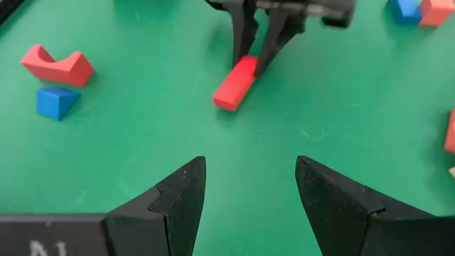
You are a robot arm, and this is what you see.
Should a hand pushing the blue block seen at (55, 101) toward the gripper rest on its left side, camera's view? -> yes
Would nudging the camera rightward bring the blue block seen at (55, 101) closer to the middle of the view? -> no
